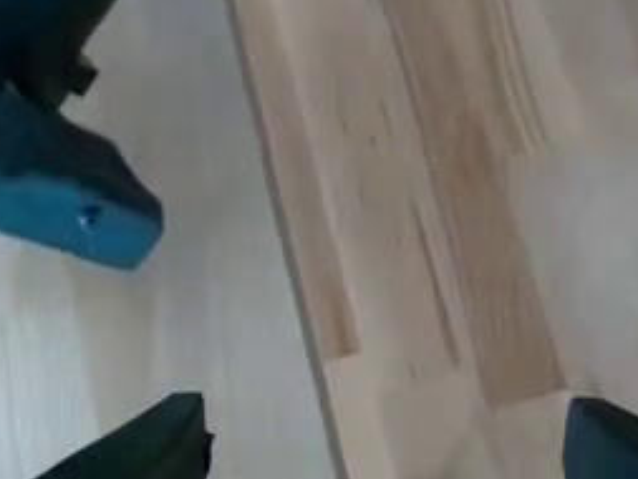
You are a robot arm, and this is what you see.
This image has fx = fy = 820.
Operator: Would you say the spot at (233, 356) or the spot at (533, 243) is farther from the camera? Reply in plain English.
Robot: Of the spot at (233, 356) and the spot at (533, 243), the one sitting further away is the spot at (533, 243).
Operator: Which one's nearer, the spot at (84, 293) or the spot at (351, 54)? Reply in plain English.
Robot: Of the two, the spot at (84, 293) and the spot at (351, 54), the one nearest the camera is the spot at (84, 293).
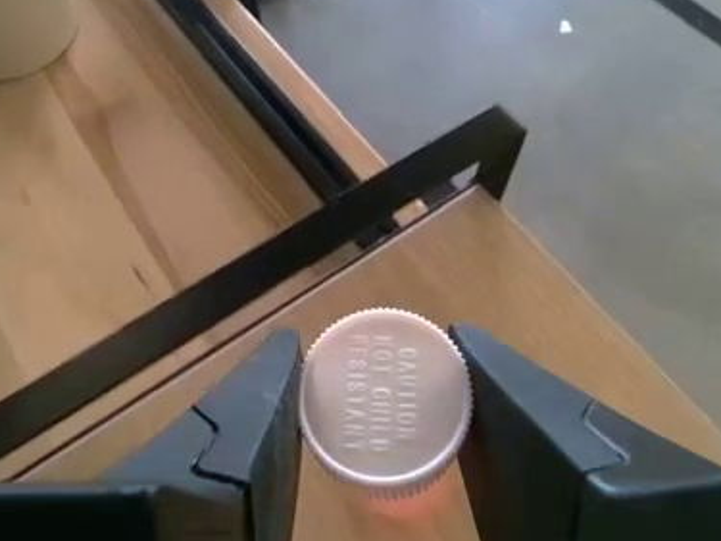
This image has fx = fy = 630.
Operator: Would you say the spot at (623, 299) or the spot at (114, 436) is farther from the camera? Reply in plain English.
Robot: Of the spot at (623, 299) and the spot at (114, 436), the one sitting further away is the spot at (623, 299).
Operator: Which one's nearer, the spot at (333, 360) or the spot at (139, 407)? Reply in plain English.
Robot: Of the two, the spot at (333, 360) and the spot at (139, 407), the one nearest the camera is the spot at (333, 360).
